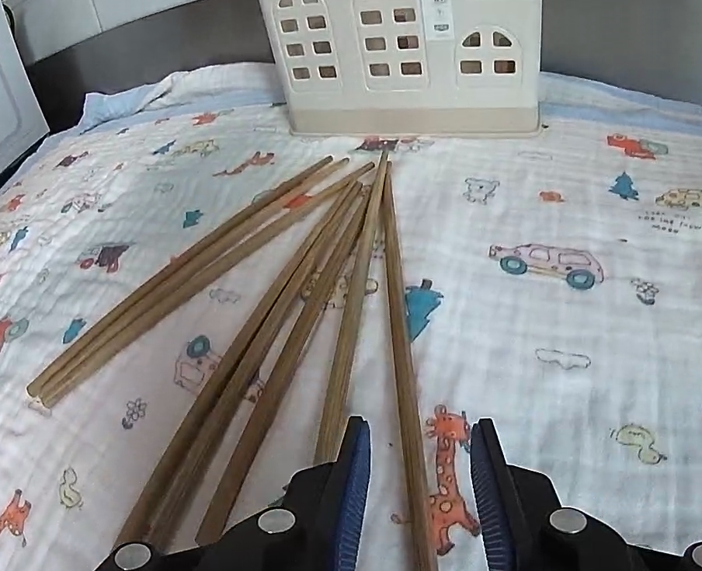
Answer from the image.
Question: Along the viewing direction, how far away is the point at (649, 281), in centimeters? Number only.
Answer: 19.3

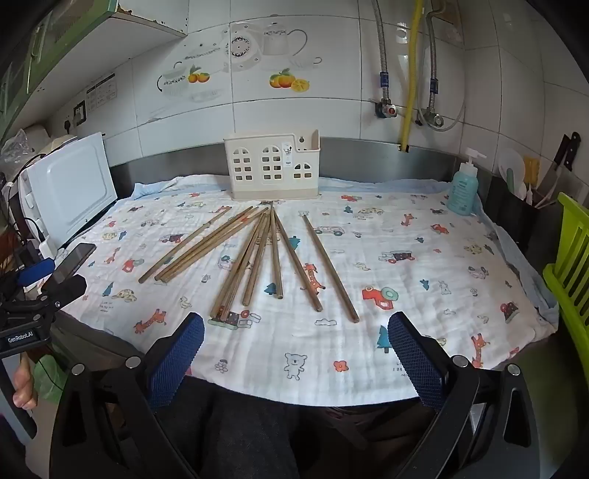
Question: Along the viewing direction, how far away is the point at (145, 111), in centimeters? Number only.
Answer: 47.7

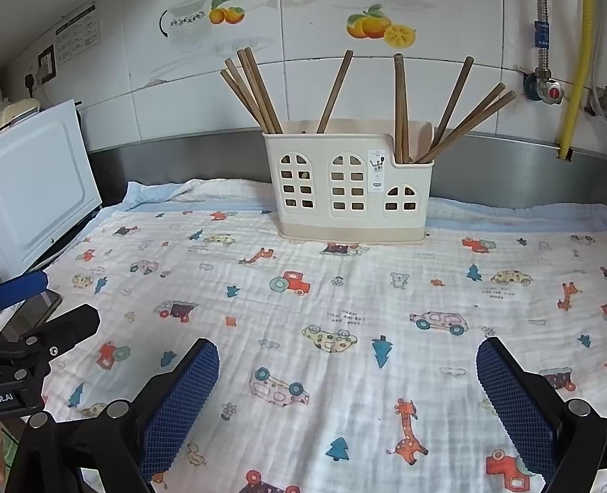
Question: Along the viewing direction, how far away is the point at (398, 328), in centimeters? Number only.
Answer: 28.4

